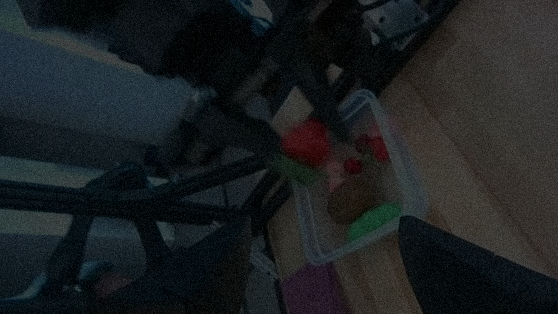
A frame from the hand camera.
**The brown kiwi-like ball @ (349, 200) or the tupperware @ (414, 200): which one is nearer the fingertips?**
tupperware

